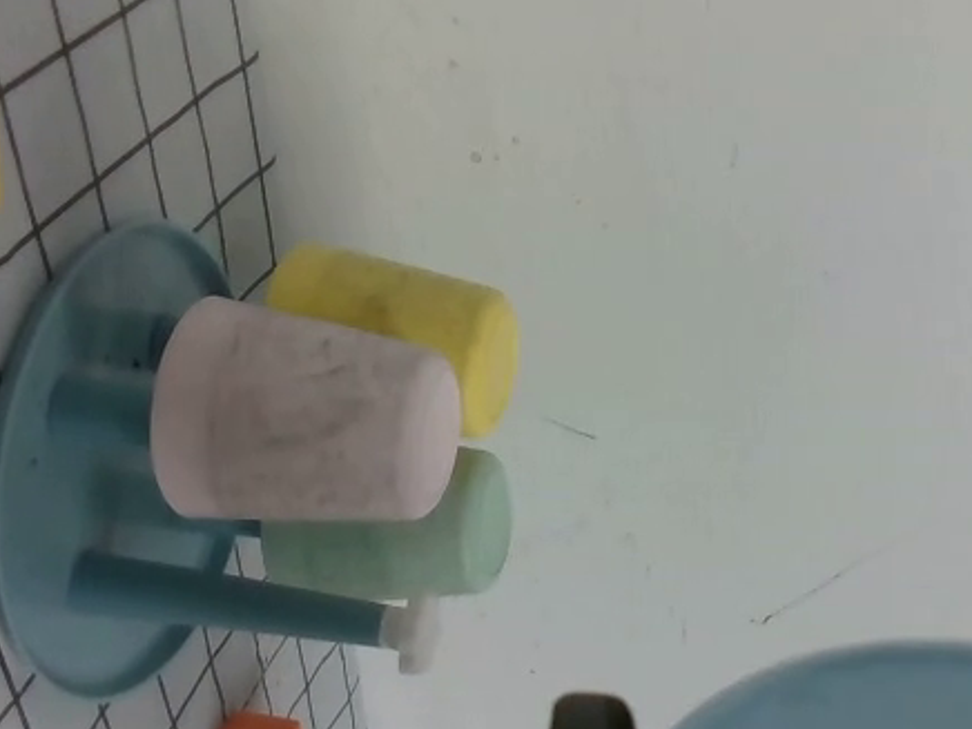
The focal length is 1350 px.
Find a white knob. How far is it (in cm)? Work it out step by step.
Position in the image: (420, 636)
Edge pixels: (410, 600), (410, 674)
Size in pixels = 674 - 600 = 74 px
True size ≈ 2.7 cm
Depth = focal length · true size / size in pixels = 1350 · 2.7 / 74 = 49.3 cm
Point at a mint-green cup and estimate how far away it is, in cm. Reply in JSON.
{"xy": [420, 536], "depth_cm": 53.1}
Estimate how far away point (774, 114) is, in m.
0.59
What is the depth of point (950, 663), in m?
0.11
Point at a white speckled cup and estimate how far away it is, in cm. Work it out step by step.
Position in the image: (306, 413)
Edge pixels: (153, 401), (461, 439)
Size in pixels = √((461 - 153)² + (439 - 401)²) = 310 px
True size ≈ 10.6 cm
Depth = focal length · true size / size in pixels = 1350 · 10.6 / 310 = 46.2 cm
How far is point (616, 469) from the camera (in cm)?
72.5
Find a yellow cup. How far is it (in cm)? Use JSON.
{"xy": [420, 324], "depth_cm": 52.4}
